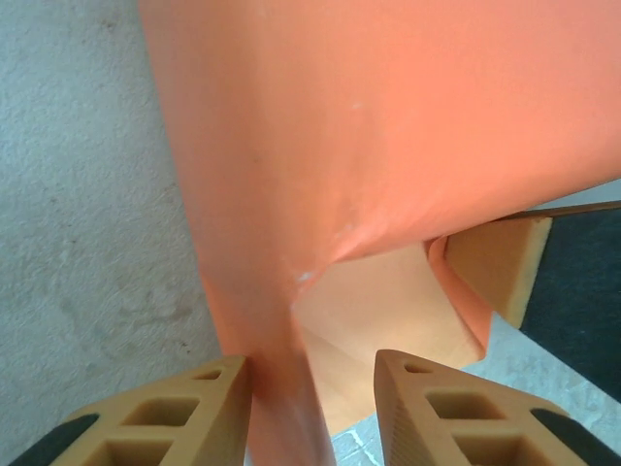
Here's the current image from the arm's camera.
The paper at 272,320 sits 88 millimetres from the camera.
In camera coordinates, pixel 541,294 has a depth of 112 millimetres.
Pixel 189,439 is at a depth of 57 millimetres.
